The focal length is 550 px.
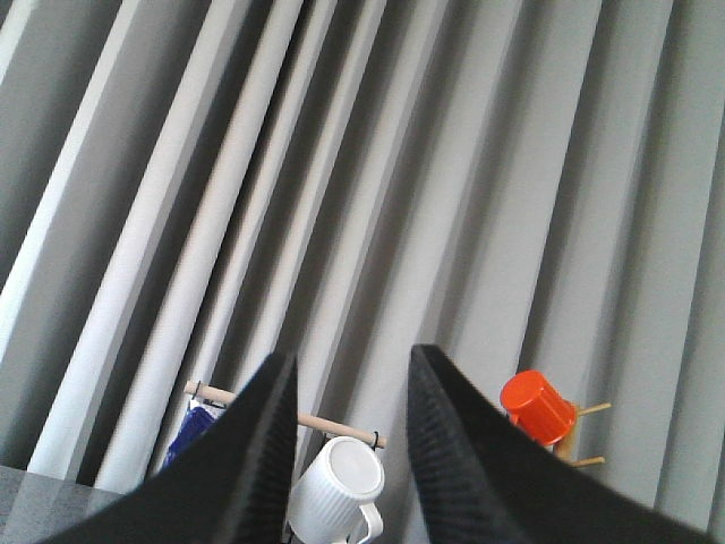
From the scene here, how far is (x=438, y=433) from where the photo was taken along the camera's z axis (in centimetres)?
9.3

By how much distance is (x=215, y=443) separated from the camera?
7.9cm

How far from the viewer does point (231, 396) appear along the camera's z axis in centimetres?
62.6

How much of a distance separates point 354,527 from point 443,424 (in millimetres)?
573

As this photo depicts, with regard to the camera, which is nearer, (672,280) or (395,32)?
(395,32)

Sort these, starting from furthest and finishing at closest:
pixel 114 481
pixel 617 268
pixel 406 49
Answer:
pixel 617 268, pixel 406 49, pixel 114 481

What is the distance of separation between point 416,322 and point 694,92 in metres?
0.67

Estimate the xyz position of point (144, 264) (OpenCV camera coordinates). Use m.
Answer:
(-0.294, 0.023, 0.750)

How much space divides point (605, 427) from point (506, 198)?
0.43m

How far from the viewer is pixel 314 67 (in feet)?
2.79

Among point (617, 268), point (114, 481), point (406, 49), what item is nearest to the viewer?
point (114, 481)

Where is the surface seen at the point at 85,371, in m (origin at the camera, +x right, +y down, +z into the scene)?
(-0.352, 0.157, 0.711)

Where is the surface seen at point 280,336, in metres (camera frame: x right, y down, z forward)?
(-0.121, 0.130, 0.811)

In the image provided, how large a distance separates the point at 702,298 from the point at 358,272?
65.2 centimetres

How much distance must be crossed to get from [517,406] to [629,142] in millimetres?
513

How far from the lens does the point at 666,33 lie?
3.367 feet

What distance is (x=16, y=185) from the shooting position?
737 millimetres

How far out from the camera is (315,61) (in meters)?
0.85

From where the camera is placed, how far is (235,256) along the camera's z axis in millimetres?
775

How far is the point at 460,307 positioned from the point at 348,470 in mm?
379

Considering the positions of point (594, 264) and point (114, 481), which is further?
point (594, 264)

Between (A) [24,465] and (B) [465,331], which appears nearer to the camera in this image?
(A) [24,465]

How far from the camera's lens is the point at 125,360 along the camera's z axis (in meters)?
0.75
